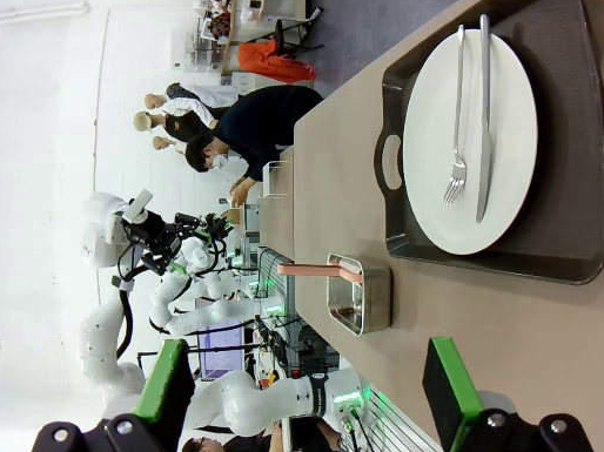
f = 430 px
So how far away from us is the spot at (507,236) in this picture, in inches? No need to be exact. The depth is 17 in.
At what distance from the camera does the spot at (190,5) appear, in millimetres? That's 4165 mm.
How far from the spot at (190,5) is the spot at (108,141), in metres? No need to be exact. It comes to 1.74 m.
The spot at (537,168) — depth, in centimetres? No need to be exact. It's about 37 cm away.
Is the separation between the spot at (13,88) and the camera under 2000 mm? no
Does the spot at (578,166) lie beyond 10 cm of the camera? yes
